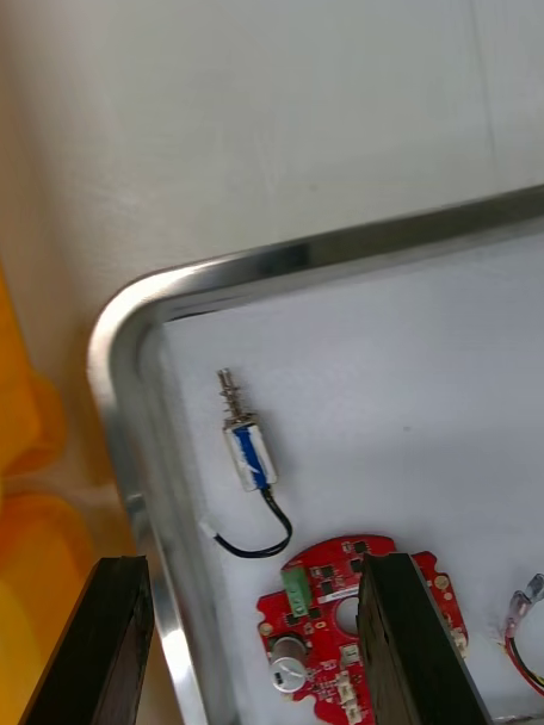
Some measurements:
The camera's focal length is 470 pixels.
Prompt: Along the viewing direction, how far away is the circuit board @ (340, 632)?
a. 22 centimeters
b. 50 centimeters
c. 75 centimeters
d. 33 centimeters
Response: a. 22 centimeters

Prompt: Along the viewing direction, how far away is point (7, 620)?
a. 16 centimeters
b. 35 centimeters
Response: a. 16 centimeters

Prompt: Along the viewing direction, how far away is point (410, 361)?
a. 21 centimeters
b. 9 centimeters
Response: a. 21 centimeters

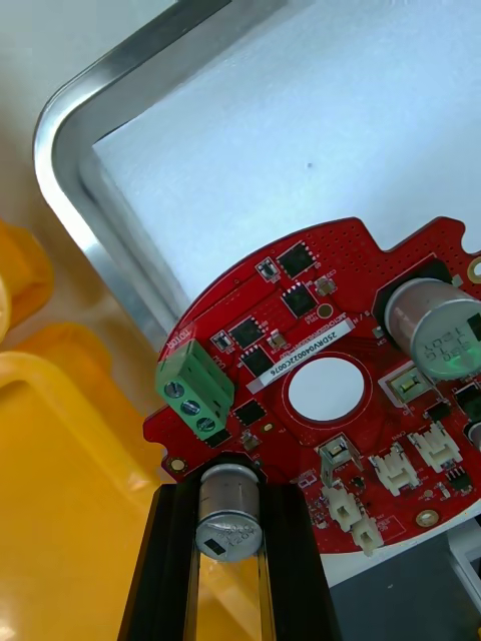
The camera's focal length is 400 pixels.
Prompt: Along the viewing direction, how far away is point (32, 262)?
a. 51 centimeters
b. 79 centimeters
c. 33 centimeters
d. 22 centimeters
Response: d. 22 centimeters

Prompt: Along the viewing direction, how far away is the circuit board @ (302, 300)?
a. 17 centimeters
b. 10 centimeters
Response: b. 10 centimeters

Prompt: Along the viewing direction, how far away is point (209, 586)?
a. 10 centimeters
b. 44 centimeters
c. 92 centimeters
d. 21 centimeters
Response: d. 21 centimeters

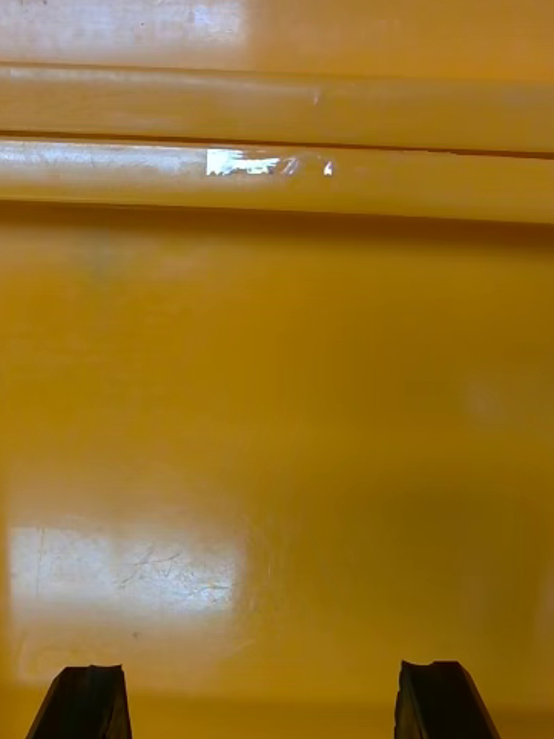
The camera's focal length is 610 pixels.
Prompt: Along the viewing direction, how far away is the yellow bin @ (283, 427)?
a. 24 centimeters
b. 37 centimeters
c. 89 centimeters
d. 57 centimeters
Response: a. 24 centimeters

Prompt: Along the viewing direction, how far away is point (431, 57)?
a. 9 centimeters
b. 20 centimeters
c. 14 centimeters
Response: b. 20 centimeters

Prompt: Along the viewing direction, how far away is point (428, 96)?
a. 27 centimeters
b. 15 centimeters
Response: b. 15 centimeters

